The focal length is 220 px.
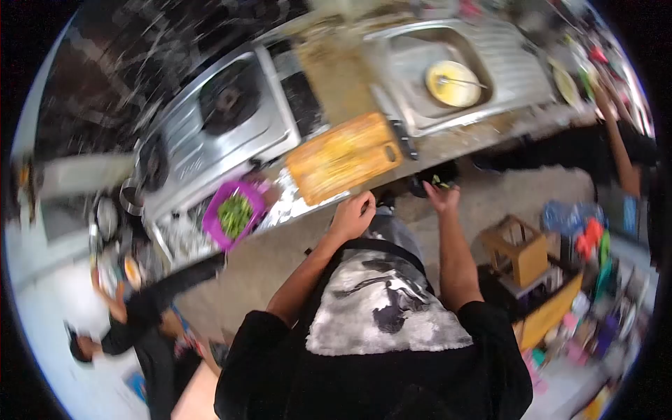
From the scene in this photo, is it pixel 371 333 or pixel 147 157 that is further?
pixel 147 157

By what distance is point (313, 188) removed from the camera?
2.080 ft

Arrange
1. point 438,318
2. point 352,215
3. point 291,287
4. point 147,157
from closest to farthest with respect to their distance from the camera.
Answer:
point 438,318 → point 291,287 → point 352,215 → point 147,157

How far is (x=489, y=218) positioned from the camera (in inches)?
54.84

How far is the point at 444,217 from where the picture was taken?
531 mm

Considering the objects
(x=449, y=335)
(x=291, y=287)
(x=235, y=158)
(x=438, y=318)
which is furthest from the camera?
(x=235, y=158)

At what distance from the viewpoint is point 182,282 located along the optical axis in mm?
1943

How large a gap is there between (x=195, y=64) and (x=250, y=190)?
0.516m

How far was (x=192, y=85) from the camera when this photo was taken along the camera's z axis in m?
0.520

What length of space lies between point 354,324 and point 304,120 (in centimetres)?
57.1

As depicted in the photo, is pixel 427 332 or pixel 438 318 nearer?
pixel 427 332

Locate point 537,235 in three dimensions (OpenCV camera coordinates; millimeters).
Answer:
(1428, 164, 1011)

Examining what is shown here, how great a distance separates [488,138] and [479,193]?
3.314 ft

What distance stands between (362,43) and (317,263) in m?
0.675

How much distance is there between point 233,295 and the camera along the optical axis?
1926mm

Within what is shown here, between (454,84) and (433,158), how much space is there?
34.7 centimetres

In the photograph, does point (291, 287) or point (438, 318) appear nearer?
point (438, 318)

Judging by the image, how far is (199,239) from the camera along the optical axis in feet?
2.471

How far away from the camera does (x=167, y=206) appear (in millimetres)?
651

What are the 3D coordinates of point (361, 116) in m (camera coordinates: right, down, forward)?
(0.073, -0.273, 0.582)

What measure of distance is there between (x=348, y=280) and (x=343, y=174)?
343 millimetres

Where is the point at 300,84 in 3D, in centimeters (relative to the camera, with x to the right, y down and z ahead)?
(-11.2, -40.2, 59.8)

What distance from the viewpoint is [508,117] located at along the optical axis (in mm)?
512
